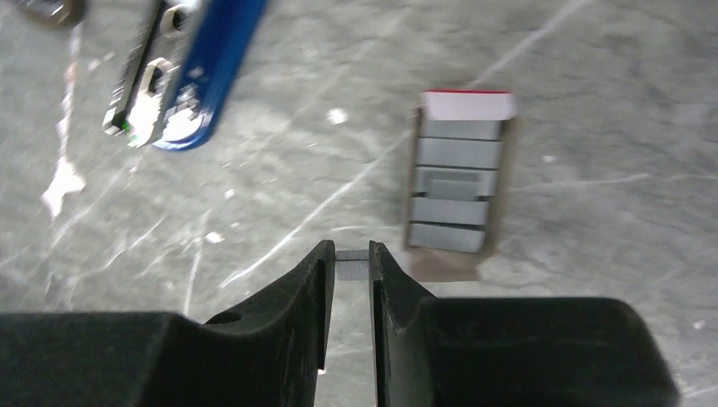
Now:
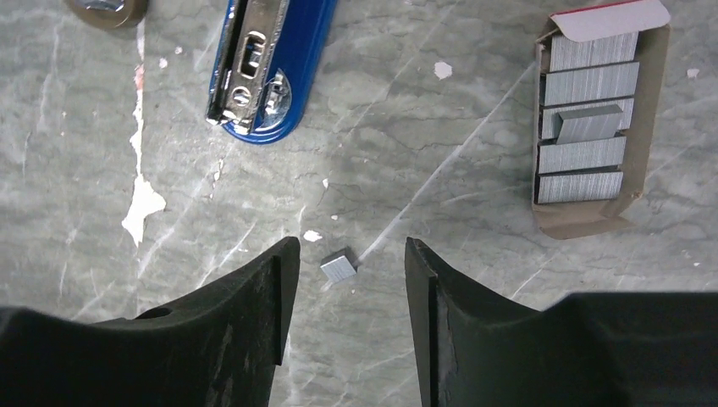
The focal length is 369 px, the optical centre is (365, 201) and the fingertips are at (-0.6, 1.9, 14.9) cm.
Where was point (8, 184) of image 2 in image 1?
out of view
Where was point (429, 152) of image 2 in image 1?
[321, 183]
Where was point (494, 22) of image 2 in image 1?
[383, 85]
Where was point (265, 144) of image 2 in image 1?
[177, 151]
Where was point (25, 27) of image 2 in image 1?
out of view
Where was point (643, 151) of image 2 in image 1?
[499, 218]
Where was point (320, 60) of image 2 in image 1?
[231, 89]
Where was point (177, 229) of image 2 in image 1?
[93, 209]
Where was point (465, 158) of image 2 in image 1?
[352, 194]
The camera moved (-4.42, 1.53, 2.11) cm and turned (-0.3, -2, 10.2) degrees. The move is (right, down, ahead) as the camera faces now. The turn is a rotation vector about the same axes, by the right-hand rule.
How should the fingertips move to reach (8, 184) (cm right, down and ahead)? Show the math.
Match in image 1: out of view, so can't triangulate
Estimated depth: about 17.1 cm
Right of the camera: about -16.8 cm
Down from the camera: about -0.8 cm
Offset = (right, down, depth) - fingertips = (-16.8, -0.8, 17.1) - (-0.6, 1.9, 14.9) = (-16.2, -2.7, 2.2) cm
Between the fingers? no
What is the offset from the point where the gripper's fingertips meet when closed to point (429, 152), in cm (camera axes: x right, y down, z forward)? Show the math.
Match in image 1: (321, 183)
Lens distortion: small
With the camera's turn undone = (321, 183) rotated by (0.3, 2, -10.2) degrees = (331, 188)
Shift in x = 331 - 429 = -98 px
Pixels from centre = 331 - 365 = -34 px
Depth = (focal length * move right - pixels from centre * move ahead) / shift = (369 * (-4.42) - (-34) * 2.11) / (-98) = (-1630.98 - (-71.74)) / (-98) = -1559.24 / (-98) = 15.9 cm
Right of the camera = (x - centre x) * depth / focal length = (429 - 365) * 15.9 / 369 = 2.8 cm
Down from the camera = (y - centre y) * depth / focal length = (152 - 201) * 15.9 / 369 = -2.1 cm
Offset = (right, down, depth) - fingertips = (2.8, -2.1, 15.9) - (-0.6, 1.9, 14.9) = (3.4, -4.0, 1.0) cm
Between the fingers? no
